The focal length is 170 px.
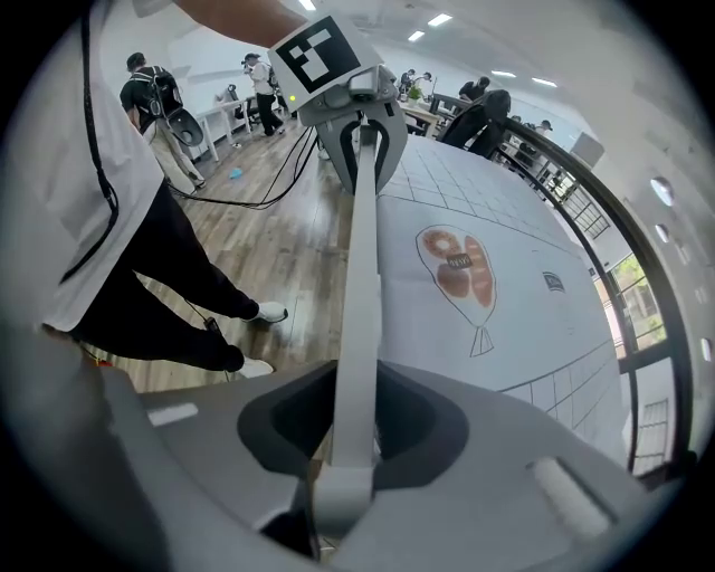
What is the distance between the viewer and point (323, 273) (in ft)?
3.579

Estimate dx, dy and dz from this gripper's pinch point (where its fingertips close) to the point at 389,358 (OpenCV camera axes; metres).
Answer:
(0.039, 0.024, 0.049)

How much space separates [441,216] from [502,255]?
5.21 inches

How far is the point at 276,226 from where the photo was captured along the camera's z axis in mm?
1250

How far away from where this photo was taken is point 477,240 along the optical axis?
25.6 centimetres

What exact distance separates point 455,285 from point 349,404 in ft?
0.628

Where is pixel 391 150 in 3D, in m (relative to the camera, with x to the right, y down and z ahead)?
(0.042, -0.152, 0.169)

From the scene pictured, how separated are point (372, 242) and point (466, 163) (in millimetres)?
641

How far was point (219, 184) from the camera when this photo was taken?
1.530m

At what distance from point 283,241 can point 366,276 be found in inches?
48.29

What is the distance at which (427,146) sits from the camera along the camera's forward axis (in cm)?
49.1

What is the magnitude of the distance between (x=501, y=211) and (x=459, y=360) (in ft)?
1.301

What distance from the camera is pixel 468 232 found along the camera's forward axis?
0.862 feet

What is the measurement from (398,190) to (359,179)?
0.183 meters

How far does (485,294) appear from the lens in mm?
202

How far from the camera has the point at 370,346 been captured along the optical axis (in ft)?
0.328

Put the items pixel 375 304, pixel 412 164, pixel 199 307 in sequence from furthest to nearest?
pixel 199 307
pixel 412 164
pixel 375 304

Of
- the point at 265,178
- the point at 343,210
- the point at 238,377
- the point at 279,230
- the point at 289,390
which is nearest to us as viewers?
the point at 289,390

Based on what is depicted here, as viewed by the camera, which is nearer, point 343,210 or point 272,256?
point 272,256

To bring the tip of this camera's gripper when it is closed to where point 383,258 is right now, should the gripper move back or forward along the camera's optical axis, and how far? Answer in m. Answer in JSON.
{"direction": "forward", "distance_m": 0.113}

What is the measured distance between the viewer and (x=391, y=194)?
289 mm

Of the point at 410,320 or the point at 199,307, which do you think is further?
the point at 199,307

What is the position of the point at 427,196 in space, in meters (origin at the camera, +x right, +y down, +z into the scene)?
(0.142, -0.167, 0.304)

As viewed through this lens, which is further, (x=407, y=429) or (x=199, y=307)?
(x=199, y=307)

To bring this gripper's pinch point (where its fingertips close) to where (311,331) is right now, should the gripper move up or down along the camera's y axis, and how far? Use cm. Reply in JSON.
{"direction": "down", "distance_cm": 23.5}

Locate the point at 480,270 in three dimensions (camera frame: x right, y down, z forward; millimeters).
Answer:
(188, -13, 222)

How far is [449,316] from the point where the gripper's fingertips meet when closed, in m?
0.138
